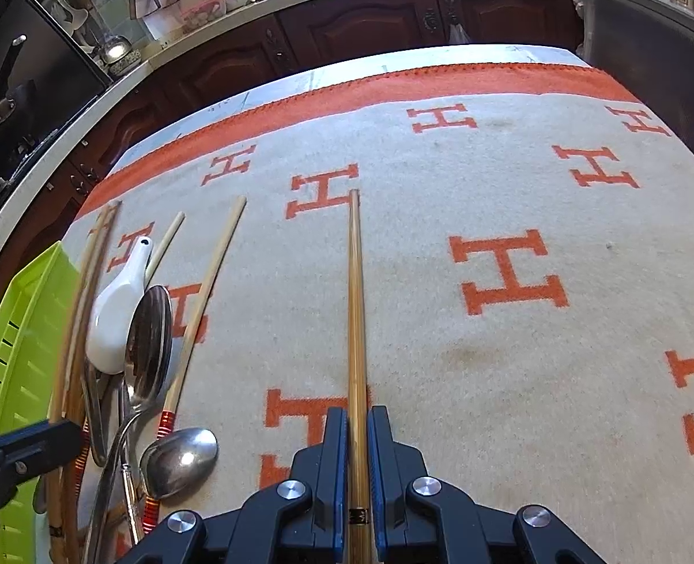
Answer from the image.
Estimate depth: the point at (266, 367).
0.153 m
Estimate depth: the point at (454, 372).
0.128 m
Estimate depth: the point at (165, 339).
0.159 m
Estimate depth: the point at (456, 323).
0.140 m
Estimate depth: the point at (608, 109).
0.213 m
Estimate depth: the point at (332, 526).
0.064 m
